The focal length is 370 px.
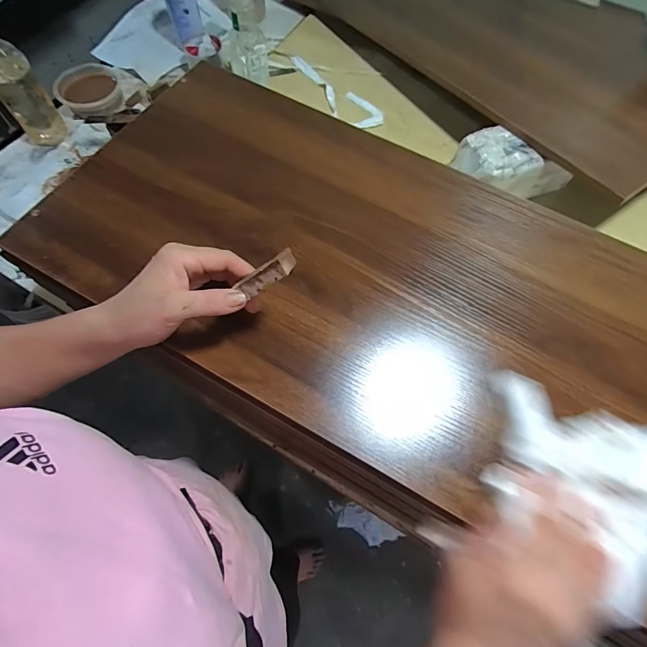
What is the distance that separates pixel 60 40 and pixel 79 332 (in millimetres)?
1492

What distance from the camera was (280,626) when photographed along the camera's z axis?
467 mm

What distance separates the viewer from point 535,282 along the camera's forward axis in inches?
15.60

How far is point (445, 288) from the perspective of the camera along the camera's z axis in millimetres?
389

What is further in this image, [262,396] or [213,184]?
[213,184]

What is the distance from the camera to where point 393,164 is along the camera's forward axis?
451 mm

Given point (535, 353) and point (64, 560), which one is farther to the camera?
point (535, 353)

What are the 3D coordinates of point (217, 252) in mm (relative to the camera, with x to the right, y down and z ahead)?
(-90, -60, 316)

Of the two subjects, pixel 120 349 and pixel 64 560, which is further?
pixel 120 349

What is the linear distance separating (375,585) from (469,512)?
45.23 inches

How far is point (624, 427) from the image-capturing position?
317mm

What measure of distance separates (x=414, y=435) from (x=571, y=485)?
13.0cm

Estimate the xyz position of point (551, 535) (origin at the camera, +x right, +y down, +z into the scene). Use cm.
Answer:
(17.2, 16.0, 28.1)

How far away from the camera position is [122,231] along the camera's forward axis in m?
0.399

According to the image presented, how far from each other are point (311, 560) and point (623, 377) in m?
1.116

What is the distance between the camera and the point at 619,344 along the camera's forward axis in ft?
1.223

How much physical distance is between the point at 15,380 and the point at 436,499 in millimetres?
381

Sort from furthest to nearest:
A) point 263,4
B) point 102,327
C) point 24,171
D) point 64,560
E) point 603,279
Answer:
1. point 263,4
2. point 24,171
3. point 603,279
4. point 102,327
5. point 64,560

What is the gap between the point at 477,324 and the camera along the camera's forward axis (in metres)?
0.373

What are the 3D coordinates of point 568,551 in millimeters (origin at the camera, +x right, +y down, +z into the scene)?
(181, 168, 275)

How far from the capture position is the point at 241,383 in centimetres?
34.1

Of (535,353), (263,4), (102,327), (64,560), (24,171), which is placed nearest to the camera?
(64,560)

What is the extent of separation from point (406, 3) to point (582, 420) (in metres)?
1.005
